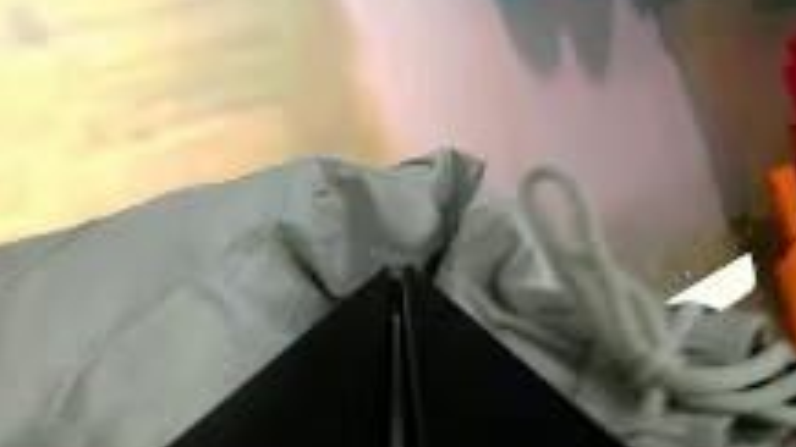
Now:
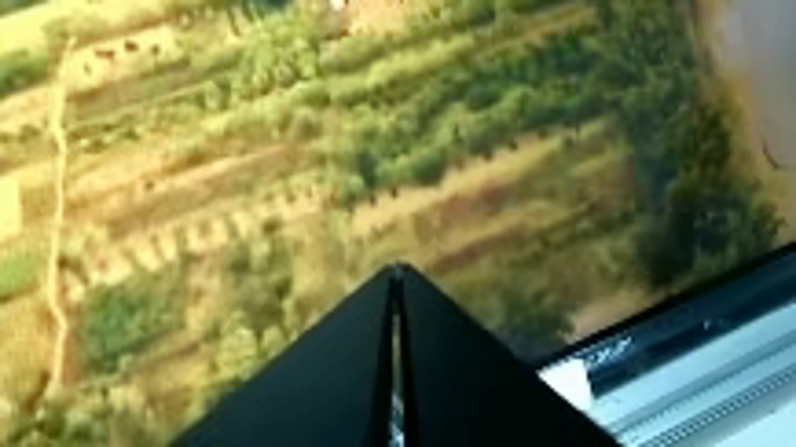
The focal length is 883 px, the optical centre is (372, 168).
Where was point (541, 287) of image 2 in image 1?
out of view
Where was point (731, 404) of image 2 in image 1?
out of view
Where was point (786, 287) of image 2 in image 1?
out of view
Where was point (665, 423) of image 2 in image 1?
out of view
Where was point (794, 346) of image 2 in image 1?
out of view
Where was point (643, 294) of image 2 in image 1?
out of view
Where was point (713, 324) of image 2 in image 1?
out of view
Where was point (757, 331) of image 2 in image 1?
out of view
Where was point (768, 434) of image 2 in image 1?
out of view
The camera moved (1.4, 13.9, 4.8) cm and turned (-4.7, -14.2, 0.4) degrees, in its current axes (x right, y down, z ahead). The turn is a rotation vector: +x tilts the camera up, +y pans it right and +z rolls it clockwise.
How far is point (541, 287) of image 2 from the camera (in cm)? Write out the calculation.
Match in image 1: out of view, so can't triangulate
Estimated depth ≈ 38.9 cm
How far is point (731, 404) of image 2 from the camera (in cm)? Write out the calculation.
Match in image 1: out of view, so can't triangulate
Estimated depth ≈ 43.3 cm
